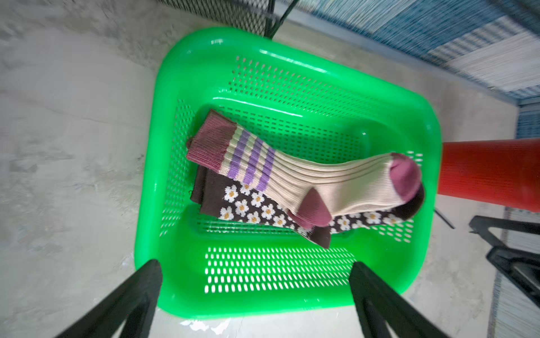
### To pick up the green plastic basket, how wide is it across? Give it in cm.
About 25.7 centimeters.

### how far away is the green plastic basket from the camera in this shot
Give it in cm.
About 29.5 centimeters.

